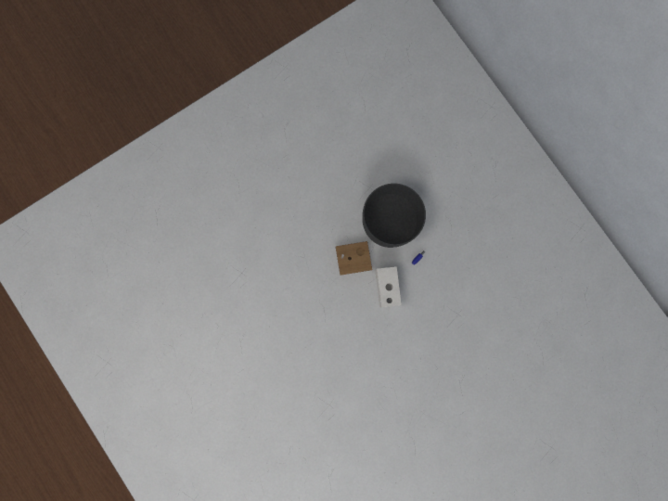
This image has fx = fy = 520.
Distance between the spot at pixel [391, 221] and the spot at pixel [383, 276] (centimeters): 13
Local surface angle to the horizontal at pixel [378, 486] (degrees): 0
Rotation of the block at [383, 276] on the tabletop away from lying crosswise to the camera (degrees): 84
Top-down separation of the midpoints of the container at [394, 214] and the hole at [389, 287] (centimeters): 15
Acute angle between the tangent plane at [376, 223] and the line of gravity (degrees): 90
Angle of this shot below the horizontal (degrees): 83
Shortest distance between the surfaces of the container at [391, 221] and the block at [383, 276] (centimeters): 4
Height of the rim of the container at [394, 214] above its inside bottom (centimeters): 7
